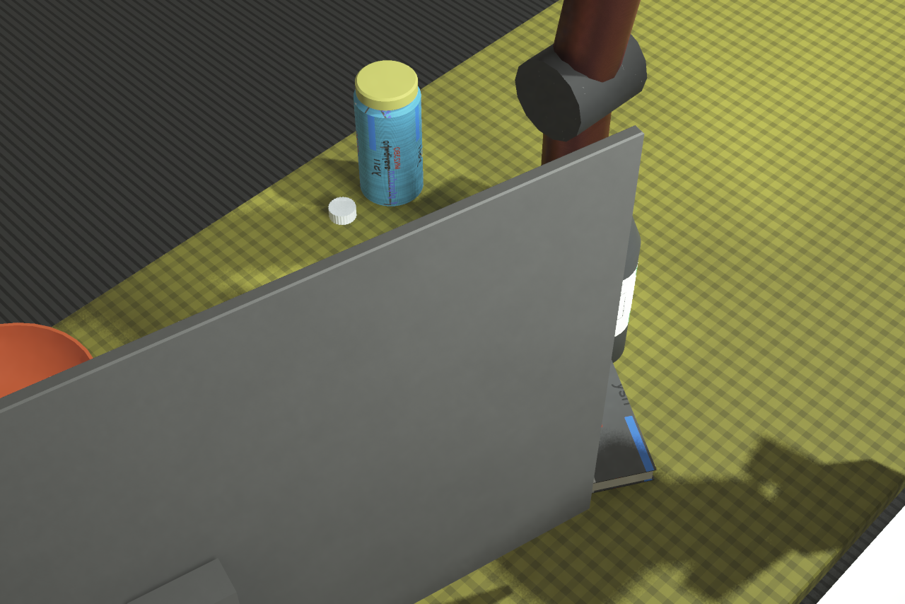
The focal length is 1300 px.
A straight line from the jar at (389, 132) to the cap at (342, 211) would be 11 centimeters long.
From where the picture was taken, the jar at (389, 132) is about 123 centimeters away.
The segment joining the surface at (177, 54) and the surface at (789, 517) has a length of 220 centimeters.
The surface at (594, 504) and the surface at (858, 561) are 35 centimeters apart.
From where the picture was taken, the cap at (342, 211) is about 129 centimeters away.
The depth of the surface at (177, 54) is 294 centimeters.
